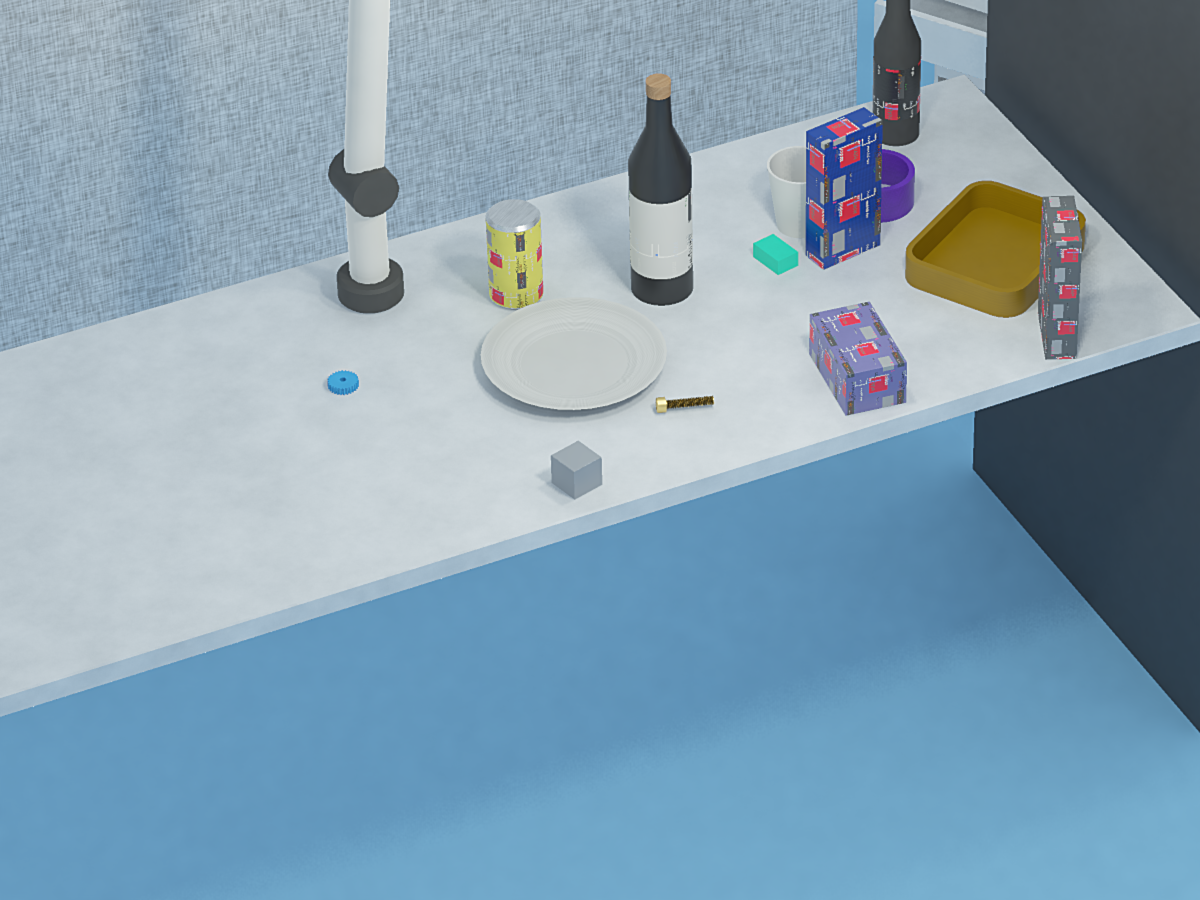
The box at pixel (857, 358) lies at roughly 5.5 m from the camera.
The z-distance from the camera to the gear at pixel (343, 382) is 5.6 m.
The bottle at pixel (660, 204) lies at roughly 5.6 m from the camera.
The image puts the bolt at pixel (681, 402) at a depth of 5.5 m.
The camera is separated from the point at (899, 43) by 5.9 m.
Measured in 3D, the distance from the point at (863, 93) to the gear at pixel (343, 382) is 1.9 m.
